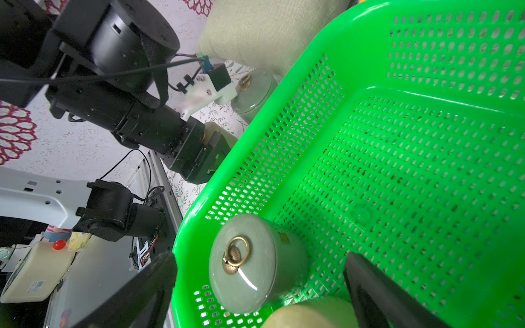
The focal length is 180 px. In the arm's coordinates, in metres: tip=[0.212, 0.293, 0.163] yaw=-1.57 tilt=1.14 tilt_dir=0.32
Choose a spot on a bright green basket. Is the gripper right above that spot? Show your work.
Bright green basket: at (378, 155)
Spot straight below the gripper: (338, 277)
Gap right in the image ~ 0.074 m
Gap up in the image ~ 0.120 m
Image right, in the arm's axes = (cos(yaw), sin(yaw)) = (cos(-1.57), sin(-1.57)) = (0.001, -1.000)
Image up, in the arm's axes = (-sin(yaw), cos(yaw)) = (1.000, 0.001)
Move = gap right * image right + gap up * image up = 0.074 * (0.001, -1.000) + 0.120 * (1.000, 0.001) = (0.120, -0.074) m
Goal = tip + move = (0.212, 0.293) + (0.120, -0.074) = (0.332, 0.219) m
Distance to move = sqrt(0.120**2 + (-0.074)**2) = 0.141 m
Lined up (within 0.02 m)? 0.141 >= 0.02, so no
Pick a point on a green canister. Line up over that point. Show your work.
Green canister: at (257, 257)
Spot straight below the gripper: (338, 277)
Gap right in the image ~ -0.042 m
Gap up in the image ~ 0.012 m
Image right, in the arm's axes = (cos(yaw), sin(yaw)) = (cos(-1.57), sin(-1.57)) = (0.001, -1.000)
Image up, in the arm's axes = (-sin(yaw), cos(yaw)) = (1.000, 0.001)
Move = gap right * image right + gap up * image up = -0.042 * (0.001, -1.000) + 0.012 * (1.000, 0.001) = (0.012, 0.042) m
Goal = tip + move = (0.212, 0.293) + (0.012, 0.042) = (0.224, 0.335) m
Distance to move = sqrt(0.012**2 + 0.042**2) = 0.044 m
Already lined up (within 0.02 m)? 0.044 >= 0.02, so no
